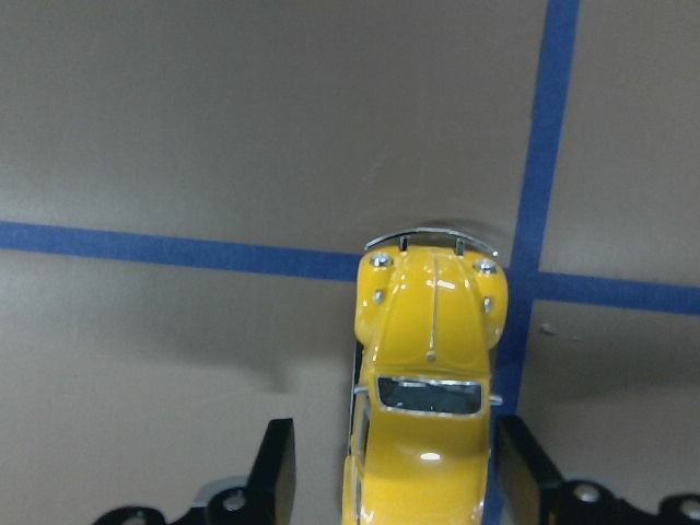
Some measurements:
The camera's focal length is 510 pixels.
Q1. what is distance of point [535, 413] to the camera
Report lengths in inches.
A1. 7.3 in.

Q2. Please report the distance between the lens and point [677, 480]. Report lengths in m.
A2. Somewhere near 0.188 m.

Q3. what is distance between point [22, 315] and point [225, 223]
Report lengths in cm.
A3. The distance is about 8.3 cm.

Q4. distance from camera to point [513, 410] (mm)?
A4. 185 mm or so.

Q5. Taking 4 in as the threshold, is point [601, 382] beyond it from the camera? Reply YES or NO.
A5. YES

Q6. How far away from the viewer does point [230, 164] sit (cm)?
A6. Maybe 17.5 cm.

